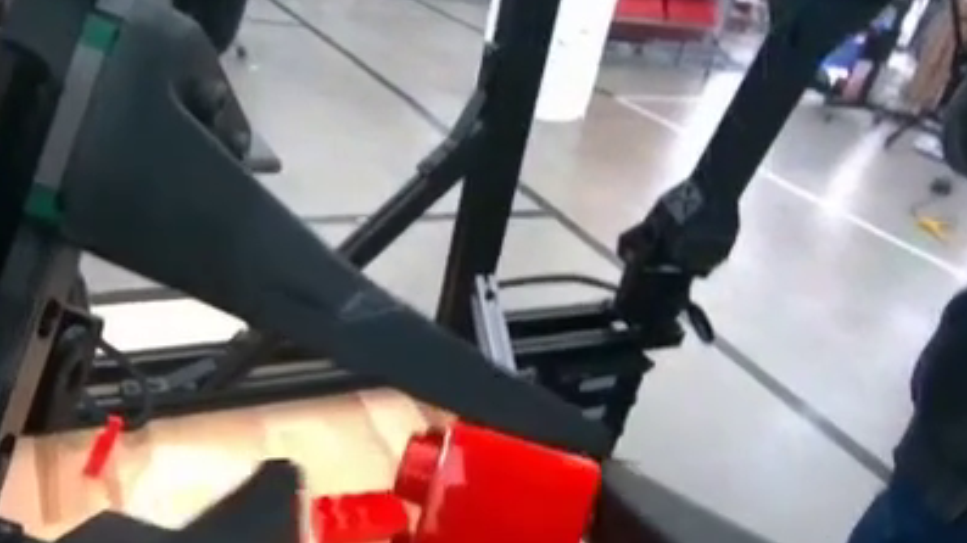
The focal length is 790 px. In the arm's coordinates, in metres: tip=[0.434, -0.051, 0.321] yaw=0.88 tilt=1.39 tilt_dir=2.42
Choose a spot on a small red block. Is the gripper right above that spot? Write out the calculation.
Small red block: pixel (359, 519)
Going straight down, the gripper lands at: (447, 493)
Gap right in the picture ≈ 0.014 m (measured parallel to the ground, though from here the point appears left of the landing spot)
Gap up in the picture ≈ 0.325 m (measured parallel to the ground, though from here the point appears below the landing spot)
Picture right, in the arm's axes = (cos(yaw), sin(yaw)) = (cos(0.88), sin(0.88)) = (0.637, 0.771)
Picture up, in the arm's axes = (-sin(yaw), cos(yaw)) = (-0.771, 0.637)
Move = gap right * picture right + gap up * picture up = 0.014 * (0.637, 0.771) + 0.325 * (-0.771, 0.637) = (-0.242, 0.218) m
New position = tip + move = (0.434, -0.051) + (-0.242, 0.218) = (0.192, 0.167) m
Length of the move = sqrt((-0.242)^2 + 0.218^2) = 0.326 m
Lined up (within 0.02 m)? 0.326 >= 0.02, so no
